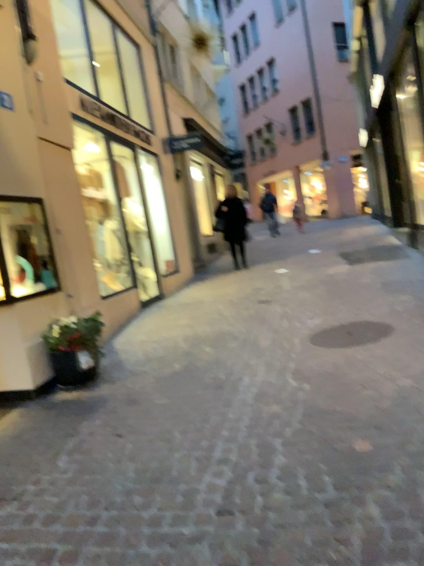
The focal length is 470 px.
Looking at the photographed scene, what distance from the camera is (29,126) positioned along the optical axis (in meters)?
4.36

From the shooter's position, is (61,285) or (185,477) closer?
(185,477)

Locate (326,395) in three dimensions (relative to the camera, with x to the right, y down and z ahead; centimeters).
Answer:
(74, 76, 303)

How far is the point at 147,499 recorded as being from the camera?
229 cm

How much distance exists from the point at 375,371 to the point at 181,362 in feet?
5.73

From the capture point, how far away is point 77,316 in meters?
4.37

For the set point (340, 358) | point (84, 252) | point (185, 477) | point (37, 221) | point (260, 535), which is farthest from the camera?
point (84, 252)

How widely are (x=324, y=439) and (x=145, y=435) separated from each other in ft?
3.64

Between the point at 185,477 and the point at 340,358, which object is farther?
the point at 340,358

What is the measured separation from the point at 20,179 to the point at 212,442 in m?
2.95

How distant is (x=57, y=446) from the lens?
299 cm

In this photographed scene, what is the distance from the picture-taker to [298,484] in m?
2.18

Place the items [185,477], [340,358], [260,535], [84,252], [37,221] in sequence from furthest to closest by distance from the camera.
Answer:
1. [84,252]
2. [37,221]
3. [340,358]
4. [185,477]
5. [260,535]

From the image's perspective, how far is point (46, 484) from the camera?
8.46 ft

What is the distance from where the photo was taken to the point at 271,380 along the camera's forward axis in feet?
11.5

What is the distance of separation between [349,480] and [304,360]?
5.49ft

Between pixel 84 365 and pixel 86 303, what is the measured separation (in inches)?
39.9

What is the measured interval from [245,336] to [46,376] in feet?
6.29

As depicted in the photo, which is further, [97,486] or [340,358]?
[340,358]

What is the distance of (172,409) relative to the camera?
3.29 meters

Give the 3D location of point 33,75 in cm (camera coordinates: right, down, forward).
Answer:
(-168, -190, 447)

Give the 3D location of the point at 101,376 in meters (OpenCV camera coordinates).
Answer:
(-0.97, 0.88, 4.20)

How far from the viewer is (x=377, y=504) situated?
1919 millimetres
